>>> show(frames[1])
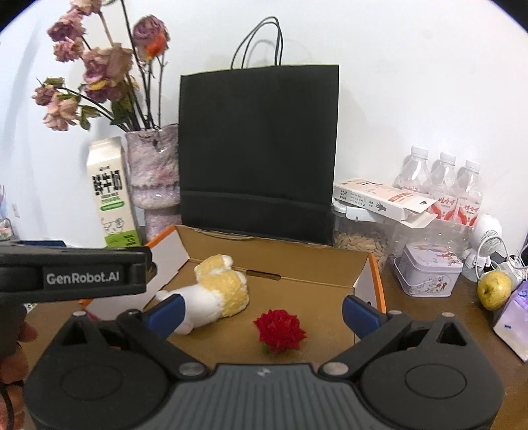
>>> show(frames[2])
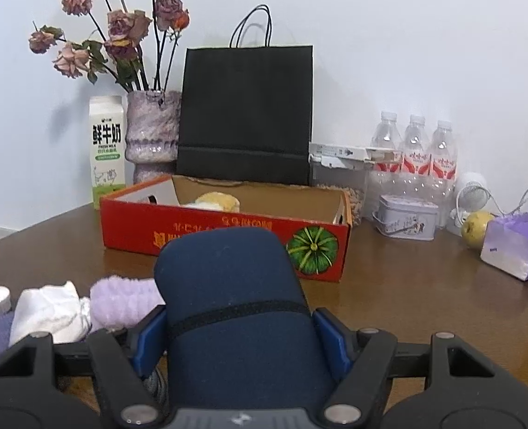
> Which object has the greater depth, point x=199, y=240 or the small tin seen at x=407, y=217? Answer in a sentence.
My answer is the small tin seen at x=407, y=217.
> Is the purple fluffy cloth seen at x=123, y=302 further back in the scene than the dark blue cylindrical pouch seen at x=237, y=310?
yes
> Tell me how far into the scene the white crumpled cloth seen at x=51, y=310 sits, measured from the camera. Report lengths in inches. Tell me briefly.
Close to 9.7 inches.
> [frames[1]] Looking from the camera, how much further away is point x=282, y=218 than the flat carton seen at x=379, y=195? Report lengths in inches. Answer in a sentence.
Point x=282, y=218 is farther by 2.0 inches.
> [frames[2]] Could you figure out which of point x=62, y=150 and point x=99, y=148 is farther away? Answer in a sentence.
I think point x=62, y=150.
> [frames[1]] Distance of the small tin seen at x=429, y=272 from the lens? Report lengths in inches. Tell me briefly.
Around 12.5 inches.
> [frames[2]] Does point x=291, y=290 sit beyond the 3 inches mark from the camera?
yes
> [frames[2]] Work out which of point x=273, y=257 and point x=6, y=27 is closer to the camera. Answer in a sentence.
It's point x=273, y=257.
